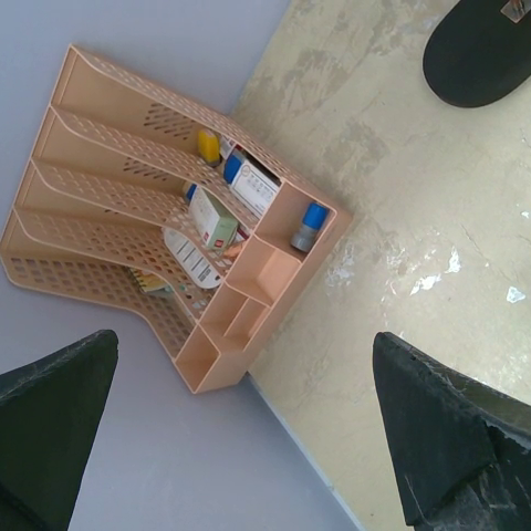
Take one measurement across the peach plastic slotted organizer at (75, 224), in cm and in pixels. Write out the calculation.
Real size: about 41.9 cm
Edge pixels: (34, 147), (291, 304)
Size in pixels = sqrt((291 - 34)^2 + (304 - 147)^2) = 301 px
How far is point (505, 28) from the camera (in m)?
0.452
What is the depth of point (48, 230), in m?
0.615
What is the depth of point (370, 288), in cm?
55.6
